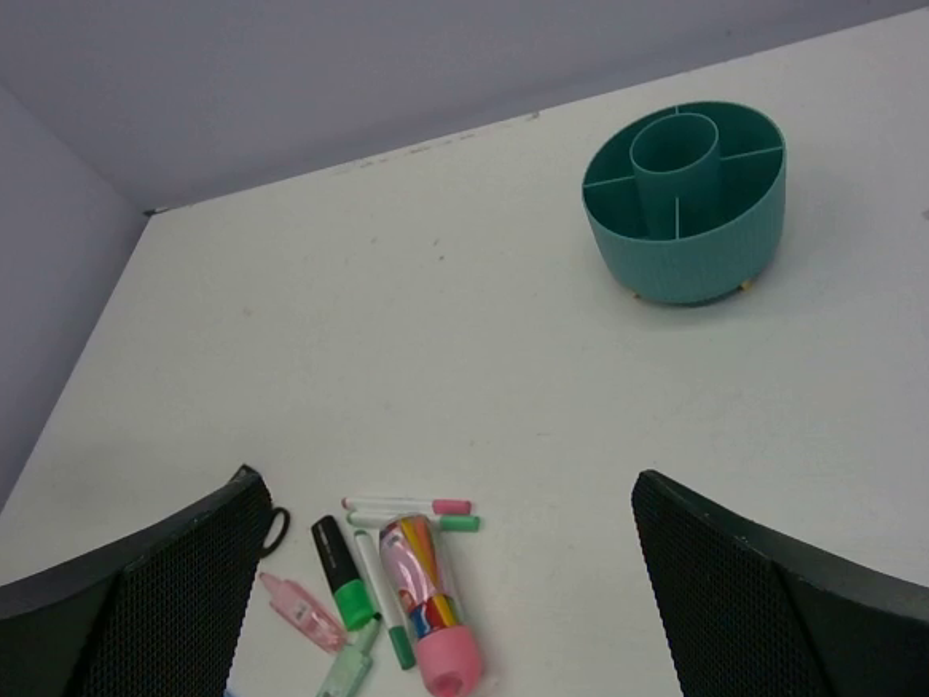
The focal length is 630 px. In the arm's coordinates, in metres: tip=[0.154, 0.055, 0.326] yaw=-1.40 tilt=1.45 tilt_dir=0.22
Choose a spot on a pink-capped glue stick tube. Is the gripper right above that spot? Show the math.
Pink-capped glue stick tube: pixel (413, 554)
Spot straight below the gripper: (666, 663)
Offset right in the image ≈ -0.161 m
Offset up in the image ≈ 0.080 m
Image right, in the arm's axes = (cos(yaw), sin(yaw)) = (cos(-1.40), sin(-1.40)) = (0.170, -0.985)
Image up, in the arm's axes = (-sin(yaw), cos(yaw)) = (0.985, 0.170)
Move = offset right * image right + offset up * image up = -0.161 * (0.170, -0.985) + 0.080 * (0.985, 0.170) = (0.051, 0.172) m
Goal = tip + move = (0.154, 0.055) + (0.051, 0.172) = (0.205, 0.227) m
Distance to move = sqrt(0.051^2 + 0.172^2) = 0.179 m
Lined up (within 0.02 m)? 0.179 >= 0.02, so no
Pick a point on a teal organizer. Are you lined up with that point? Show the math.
Teal organizer: pixel (685, 190)
Spot straight below the gripper: (666, 663)
Offset right in the image ≈ 0.083 m
Offset up in the image ≈ 0.302 m
Image right, in the arm's axes = (cos(yaw), sin(yaw)) = (cos(-1.40), sin(-1.40)) = (0.170, -0.985)
Image up, in the arm's axes = (-sin(yaw), cos(yaw)) = (0.985, 0.170)
Move = offset right * image right + offset up * image up = 0.083 * (0.170, -0.985) + 0.302 * (0.985, 0.170) = (0.312, -0.030) m
Goal = tip + move = (0.154, 0.055) + (0.312, -0.030) = (0.466, 0.025) m
Distance to move = sqrt(0.312^2 + (-0.030)^2) = 0.313 m
Lined up (within 0.02 m)? 0.313 >= 0.02, so no
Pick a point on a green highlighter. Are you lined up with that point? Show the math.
Green highlighter: pixel (352, 598)
Spot straight below the gripper: (666, 663)
Offset right in the image ≈ -0.229 m
Offset up in the image ≈ 0.061 m
Image right, in the arm's axes = (cos(yaw), sin(yaw)) = (cos(-1.40), sin(-1.40)) = (0.170, -0.985)
Image up, in the arm's axes = (-sin(yaw), cos(yaw)) = (0.985, 0.170)
Move = offset right * image right + offset up * image up = -0.229 * (0.170, -0.985) + 0.061 * (0.985, 0.170) = (0.021, 0.236) m
Goal = tip + move = (0.154, 0.055) + (0.021, 0.236) = (0.175, 0.291) m
Distance to move = sqrt(0.021^2 + 0.236^2) = 0.237 m
Lined up (within 0.02 m)? 0.237 >= 0.02, so no
